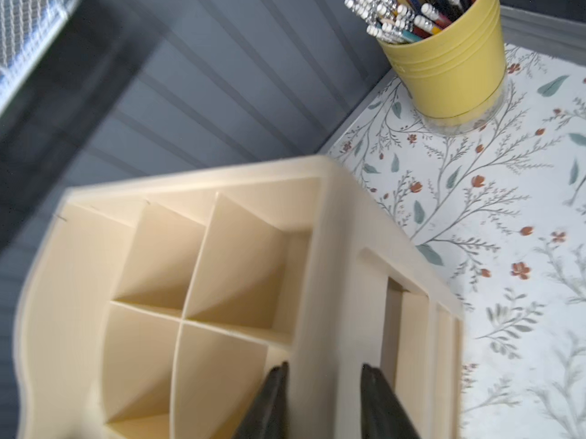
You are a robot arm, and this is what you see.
1. If I'm looking through this camera, how far away is pixel (571, 212)? I need it in inches.
11
2. Distance of pixel (82, 157) from the lens? I need it in inches.
17
3. Estimate depth: pixel (560, 138). I need it in inches.
12
4. Pixel (229, 436) is how far from pixel (82, 157)? I need it in inches.
17
5. Pixel (434, 239) or pixel (137, 155), farther from camera?
pixel (137, 155)
6. distance from camera to pixel (57, 74)? I need it in inches.
15
7. From the camera, how far is pixel (229, 436)? I need it in inches.
6
